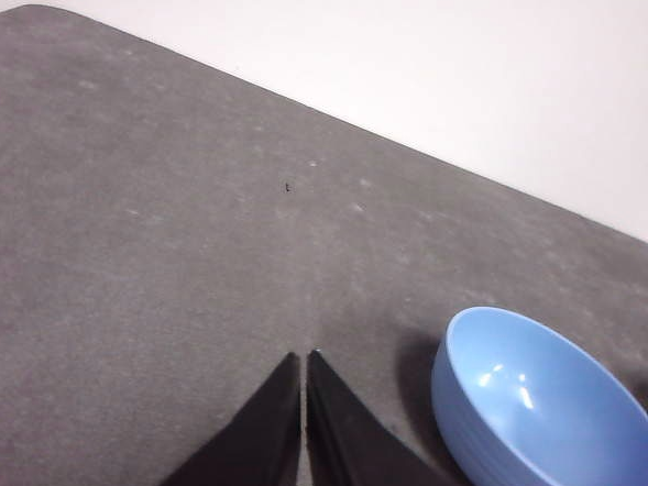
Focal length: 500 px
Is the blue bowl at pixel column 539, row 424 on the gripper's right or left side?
The blue bowl at pixel column 539, row 424? right.
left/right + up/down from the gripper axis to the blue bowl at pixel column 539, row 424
Shift 15.3 cm right and 15.3 cm down.
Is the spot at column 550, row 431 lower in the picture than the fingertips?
Yes.
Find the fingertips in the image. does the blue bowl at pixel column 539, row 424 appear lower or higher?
The blue bowl at pixel column 539, row 424 is lower in the image.
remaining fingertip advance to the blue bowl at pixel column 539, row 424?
Something like 16.1 cm.
